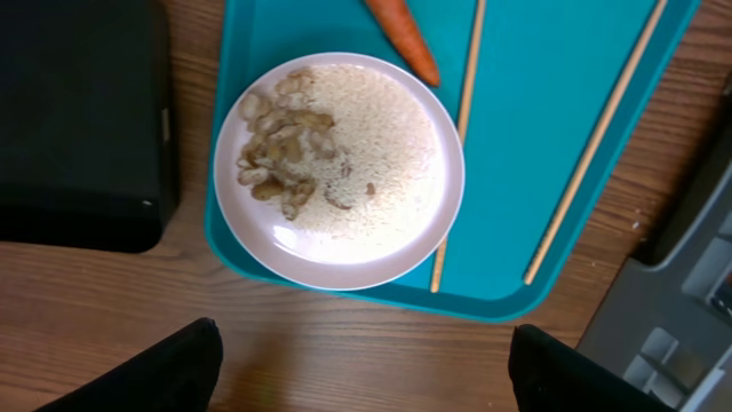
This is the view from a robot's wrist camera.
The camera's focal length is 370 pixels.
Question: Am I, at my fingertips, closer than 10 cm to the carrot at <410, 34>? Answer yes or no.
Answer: No.

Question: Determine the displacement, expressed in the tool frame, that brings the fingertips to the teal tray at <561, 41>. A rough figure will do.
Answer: 14 cm right; 6 cm up; 22 cm forward.

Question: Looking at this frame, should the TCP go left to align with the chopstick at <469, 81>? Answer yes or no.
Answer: No.

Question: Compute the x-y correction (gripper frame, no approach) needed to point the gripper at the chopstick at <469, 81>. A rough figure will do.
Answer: 7 cm right; 4 cm up.

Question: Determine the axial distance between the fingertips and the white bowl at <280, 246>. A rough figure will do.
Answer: Around 19 cm.

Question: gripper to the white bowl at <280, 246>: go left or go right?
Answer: Left.

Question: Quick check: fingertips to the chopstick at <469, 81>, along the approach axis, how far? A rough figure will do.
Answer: Around 21 cm.

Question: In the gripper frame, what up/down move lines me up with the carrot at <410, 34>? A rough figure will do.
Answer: 7 cm up.

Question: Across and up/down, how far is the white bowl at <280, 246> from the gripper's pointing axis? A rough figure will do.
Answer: 7 cm left; 9 cm down.

